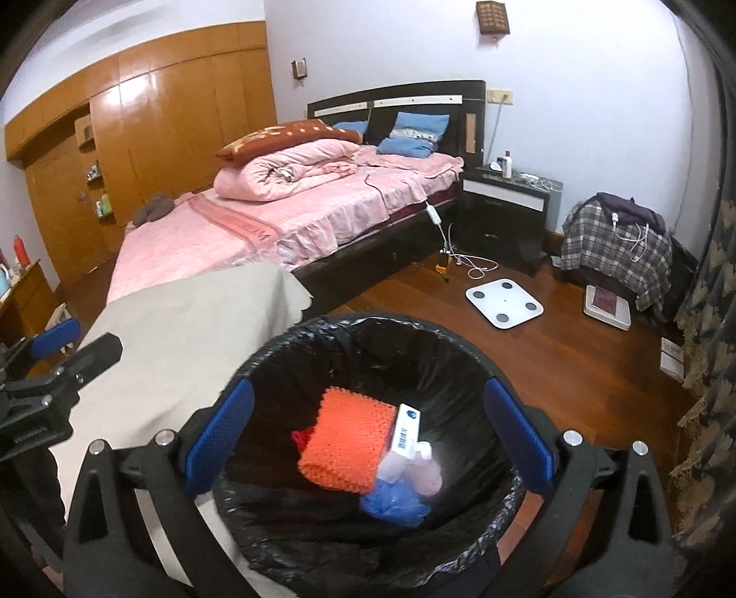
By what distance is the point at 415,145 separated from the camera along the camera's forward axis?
58.71 inches

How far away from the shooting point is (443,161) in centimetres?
146.3

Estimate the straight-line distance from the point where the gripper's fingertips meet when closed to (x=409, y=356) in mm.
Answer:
259

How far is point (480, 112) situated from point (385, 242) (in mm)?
1026

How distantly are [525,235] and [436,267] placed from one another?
0.50 meters

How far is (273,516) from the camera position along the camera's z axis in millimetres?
192

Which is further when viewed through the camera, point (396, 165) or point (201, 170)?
point (201, 170)

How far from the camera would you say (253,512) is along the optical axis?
0.595ft

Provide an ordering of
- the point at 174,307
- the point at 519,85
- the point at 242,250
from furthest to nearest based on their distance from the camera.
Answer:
the point at 519,85 > the point at 242,250 > the point at 174,307

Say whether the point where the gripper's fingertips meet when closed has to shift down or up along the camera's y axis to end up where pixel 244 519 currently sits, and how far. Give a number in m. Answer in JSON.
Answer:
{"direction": "down", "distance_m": 0.147}

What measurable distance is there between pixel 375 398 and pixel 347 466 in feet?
0.44

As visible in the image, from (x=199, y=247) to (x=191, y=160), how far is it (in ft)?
8.38

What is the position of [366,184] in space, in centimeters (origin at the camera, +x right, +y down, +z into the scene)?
(-1.1, -55.5, 126.4)

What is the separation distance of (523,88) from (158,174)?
11.301 ft

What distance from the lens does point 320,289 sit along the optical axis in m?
1.14

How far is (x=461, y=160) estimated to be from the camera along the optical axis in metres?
1.52

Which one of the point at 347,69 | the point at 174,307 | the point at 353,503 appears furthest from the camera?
the point at 347,69

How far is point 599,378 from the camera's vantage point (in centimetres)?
75.3

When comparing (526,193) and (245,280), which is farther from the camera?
(526,193)

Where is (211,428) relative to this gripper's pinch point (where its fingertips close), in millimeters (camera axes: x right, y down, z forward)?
(-55, 7, -51)

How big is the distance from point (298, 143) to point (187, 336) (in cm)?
111.3

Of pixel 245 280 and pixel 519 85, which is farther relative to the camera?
pixel 519 85

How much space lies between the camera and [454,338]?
34.1cm

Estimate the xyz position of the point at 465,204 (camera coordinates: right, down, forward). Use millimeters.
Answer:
(513, -520, 1383)

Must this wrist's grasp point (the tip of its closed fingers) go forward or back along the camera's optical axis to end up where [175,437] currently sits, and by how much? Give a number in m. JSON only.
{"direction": "back", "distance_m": 0.062}

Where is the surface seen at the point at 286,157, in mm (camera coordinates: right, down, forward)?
(-387, -672, 1156)

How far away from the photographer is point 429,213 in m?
1.36
